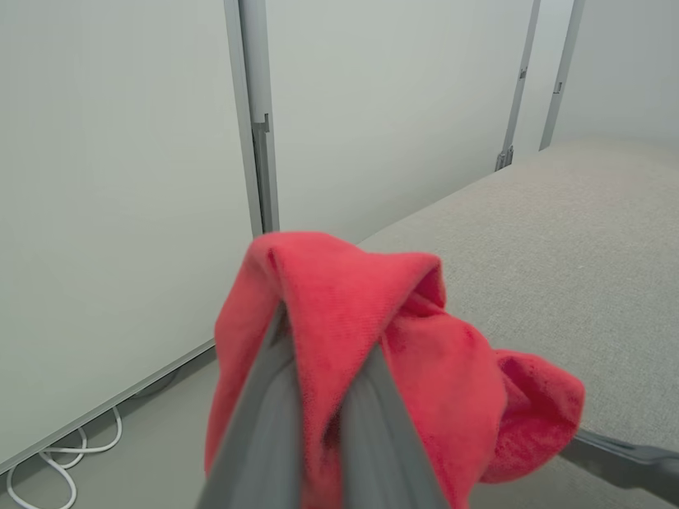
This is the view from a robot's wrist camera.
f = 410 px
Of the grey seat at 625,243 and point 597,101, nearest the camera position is the grey seat at 625,243.
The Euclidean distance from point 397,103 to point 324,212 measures 321 mm.
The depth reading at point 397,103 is 979 mm.
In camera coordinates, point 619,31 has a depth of 1126 mm.
